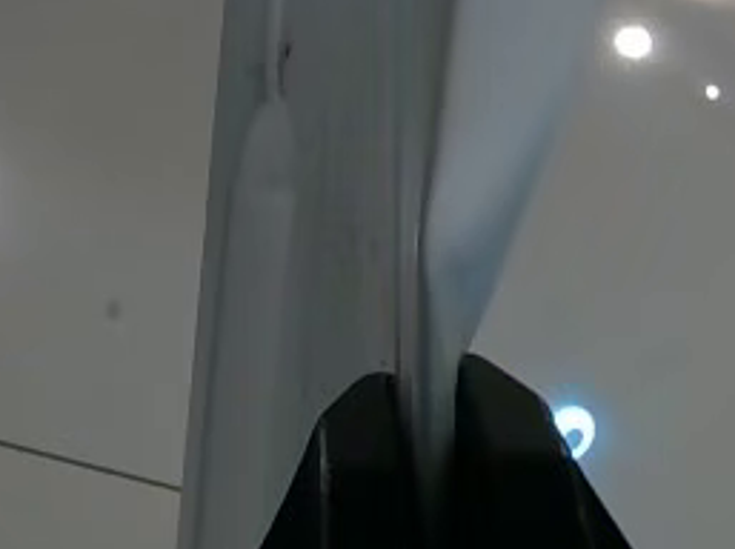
**The point at (67, 293) or the point at (504, 430): which one is nearer the camera?
A: the point at (67, 293) B: the point at (504, 430)**
B

**From this vantage point, how far off is the point at (461, 456)?
A: 85 mm B: 51 mm**
A

**Please tell me the depth of the point at (461, 324) as seen from the camera.
A: 182 mm B: 89 mm**
B

**Find the depth of the point at (459, 87).
A: 88 mm B: 177 mm**
A

**Say the depth of the point at (487, 172).
A: 89 mm B: 152 mm**
A

**Can you measure the point at (504, 430) to the point at (496, 55)?
A: 42 mm B: 28 mm C: 62 mm**
B

**Give me the depth of the point at (496, 55).
A: 88 mm B: 44 mm**
A

